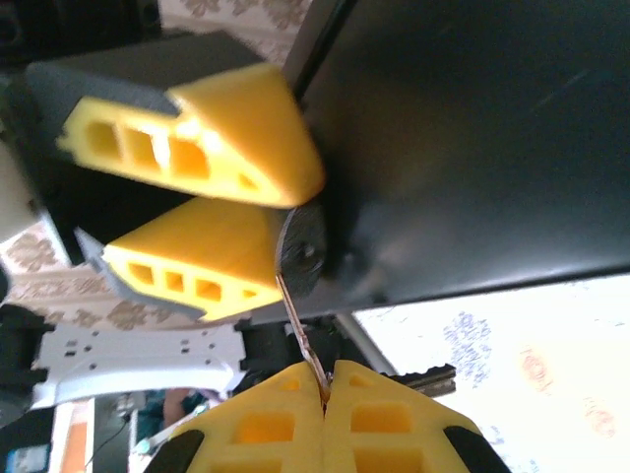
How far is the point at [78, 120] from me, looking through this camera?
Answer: ~9.3 centimeters
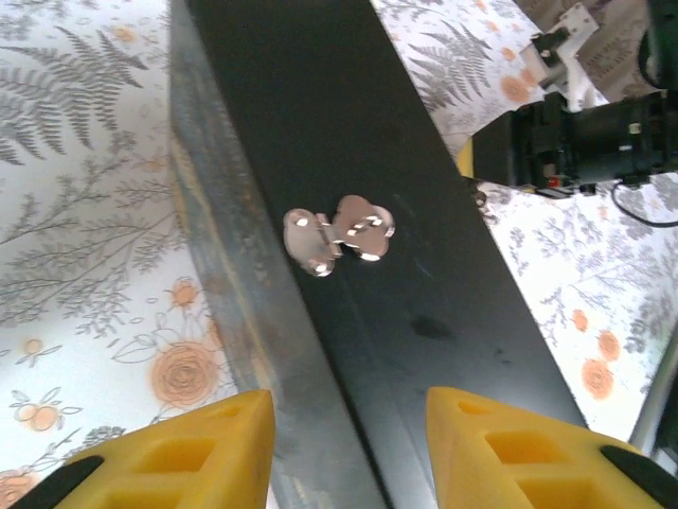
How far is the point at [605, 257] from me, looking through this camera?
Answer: ~44.3 centimeters
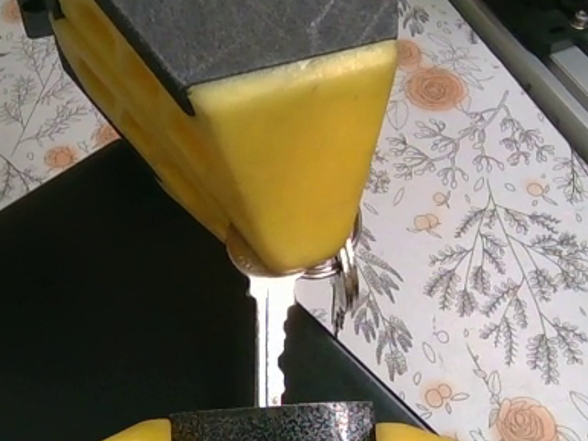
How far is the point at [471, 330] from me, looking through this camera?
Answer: ~30.1 centimeters
